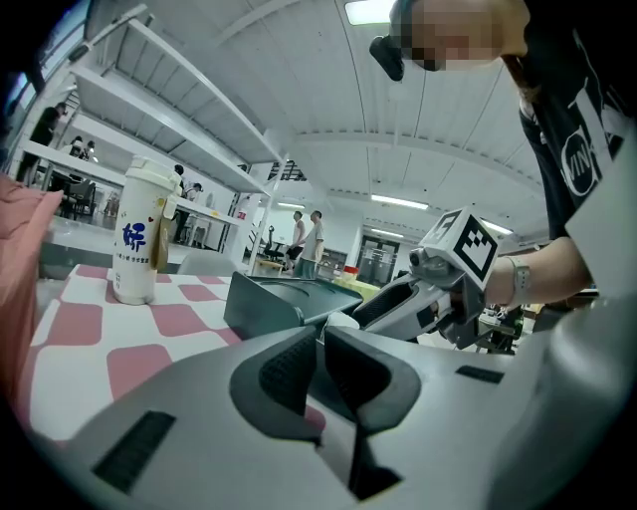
[request] At what distance from the camera does the point at (x=366, y=179) appear?
A. 2.0 m B. 3.1 m
[reply] B
[request] What is the direct line distance between the box near (x=264, y=305) and the point at (x=368, y=265)?
A. 18.0 m B. 9.3 m C. 4.8 m D. 35.1 m
[reply] C
[request] Please compute the straight-line distance between the point at (x=366, y=179) and the point at (x=340, y=184).
A. 0.2 m B. 0.8 m C. 0.3 m D. 0.5 m
[reply] B
